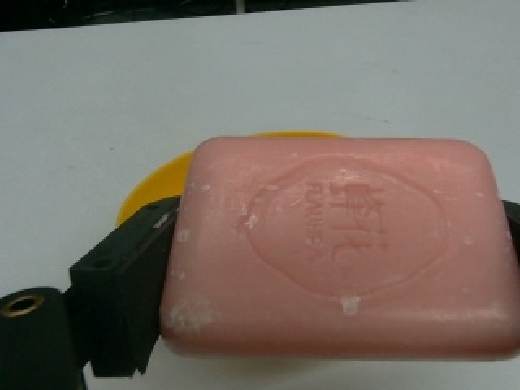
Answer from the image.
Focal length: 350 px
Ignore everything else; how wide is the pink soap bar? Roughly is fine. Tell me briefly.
Best guess: 0.04 metres.

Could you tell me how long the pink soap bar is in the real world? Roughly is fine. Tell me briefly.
0.07 metres, roughly.

